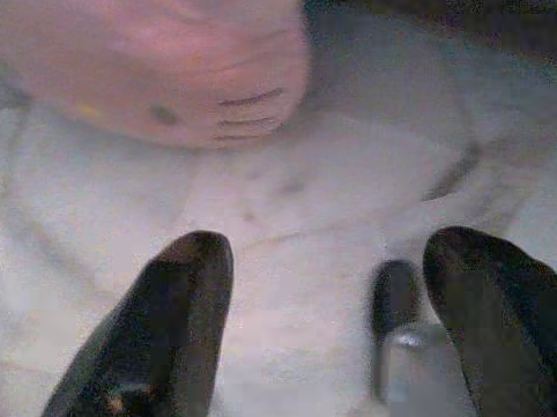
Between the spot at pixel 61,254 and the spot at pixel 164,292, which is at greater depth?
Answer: The spot at pixel 61,254 sits farther back.
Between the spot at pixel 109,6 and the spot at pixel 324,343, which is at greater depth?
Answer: The spot at pixel 324,343 sits farther back.
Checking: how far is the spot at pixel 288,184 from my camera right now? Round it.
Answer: Approximately 0.64 m.
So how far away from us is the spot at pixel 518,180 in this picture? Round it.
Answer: 0.62 m or so.
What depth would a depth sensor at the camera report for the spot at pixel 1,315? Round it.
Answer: The depth is 0.68 m.
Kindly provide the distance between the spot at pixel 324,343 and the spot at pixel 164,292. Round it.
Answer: Close to 0.59 m.
